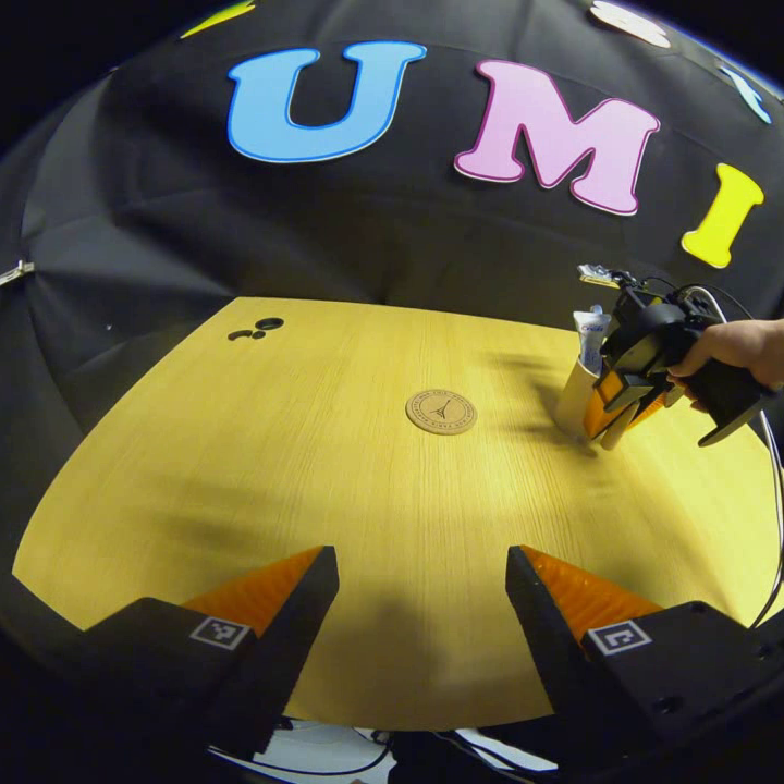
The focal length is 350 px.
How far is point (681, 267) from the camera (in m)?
0.558
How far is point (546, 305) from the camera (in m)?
0.667
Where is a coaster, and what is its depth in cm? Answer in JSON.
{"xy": [441, 412], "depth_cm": 44.5}
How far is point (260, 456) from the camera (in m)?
0.337
